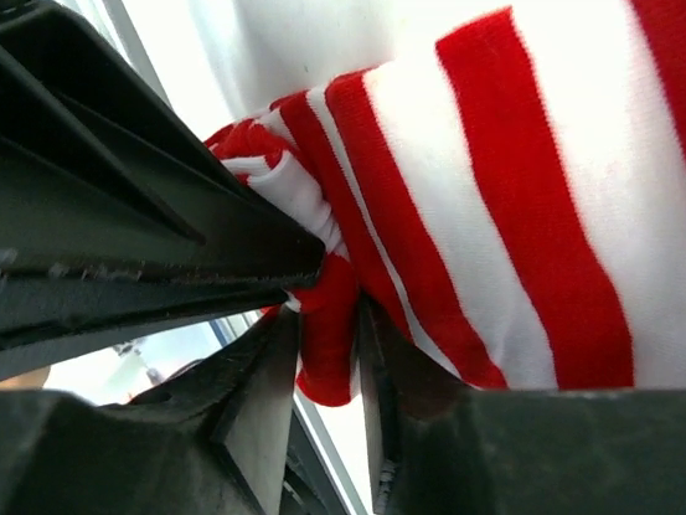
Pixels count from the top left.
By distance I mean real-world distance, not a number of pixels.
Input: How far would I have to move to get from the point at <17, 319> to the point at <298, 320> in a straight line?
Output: I'd say 7.2 centimeters.
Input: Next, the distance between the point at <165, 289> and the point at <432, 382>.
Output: Just about 5.1 centimeters.
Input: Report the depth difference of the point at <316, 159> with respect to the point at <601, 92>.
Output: 5.0 centimeters more distance.
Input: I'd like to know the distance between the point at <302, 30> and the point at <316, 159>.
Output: Around 3.0 centimeters.
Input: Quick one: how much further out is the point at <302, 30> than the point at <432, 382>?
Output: The point at <302, 30> is farther by 3.0 centimeters.
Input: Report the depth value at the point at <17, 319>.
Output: Somewhere near 7.3 centimeters.
